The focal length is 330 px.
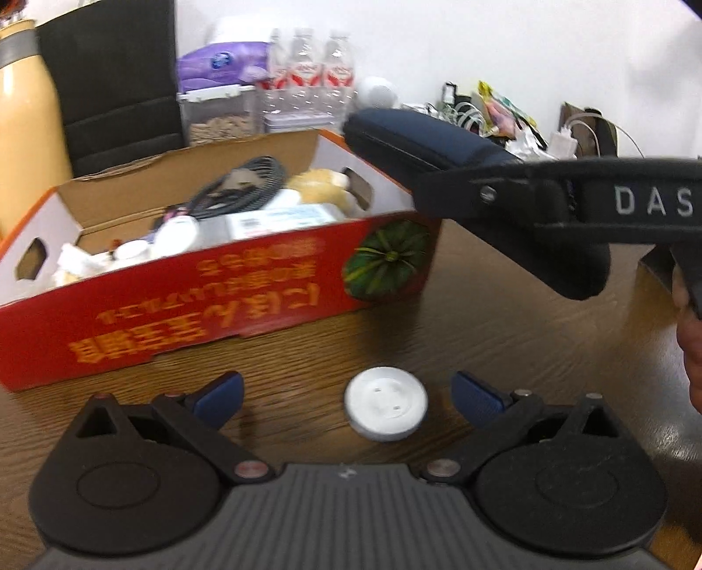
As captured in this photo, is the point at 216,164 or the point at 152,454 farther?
the point at 216,164

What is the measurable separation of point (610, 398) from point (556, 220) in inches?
7.26

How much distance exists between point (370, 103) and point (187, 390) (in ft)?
1.920

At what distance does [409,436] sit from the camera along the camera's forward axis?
0.495 feet

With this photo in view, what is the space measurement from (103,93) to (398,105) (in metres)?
0.583

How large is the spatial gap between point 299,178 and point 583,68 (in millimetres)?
1171

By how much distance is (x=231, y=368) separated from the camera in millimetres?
176

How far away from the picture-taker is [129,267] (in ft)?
0.417

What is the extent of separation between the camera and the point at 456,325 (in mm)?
213

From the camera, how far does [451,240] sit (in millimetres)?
301

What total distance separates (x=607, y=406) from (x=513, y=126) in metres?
0.772

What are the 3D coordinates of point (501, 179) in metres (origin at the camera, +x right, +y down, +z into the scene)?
(0.046, -0.034, 0.087)

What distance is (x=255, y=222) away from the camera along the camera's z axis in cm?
16.8

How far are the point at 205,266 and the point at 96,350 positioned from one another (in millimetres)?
89

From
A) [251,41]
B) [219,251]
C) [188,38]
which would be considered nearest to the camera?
[219,251]

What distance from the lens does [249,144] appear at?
1.058ft

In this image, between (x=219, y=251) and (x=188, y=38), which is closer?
(x=219, y=251)

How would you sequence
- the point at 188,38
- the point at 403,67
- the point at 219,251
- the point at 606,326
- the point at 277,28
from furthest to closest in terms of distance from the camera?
the point at 403,67 > the point at 277,28 > the point at 188,38 > the point at 606,326 > the point at 219,251

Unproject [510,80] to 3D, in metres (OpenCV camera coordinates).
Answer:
(0.434, -0.573, 0.665)

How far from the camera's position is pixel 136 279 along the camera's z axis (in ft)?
0.434

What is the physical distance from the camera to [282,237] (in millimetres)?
156

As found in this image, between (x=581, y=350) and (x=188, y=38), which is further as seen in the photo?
(x=188, y=38)

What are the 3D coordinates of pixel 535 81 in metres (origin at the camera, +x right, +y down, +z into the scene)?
(0.543, -0.617, 0.688)
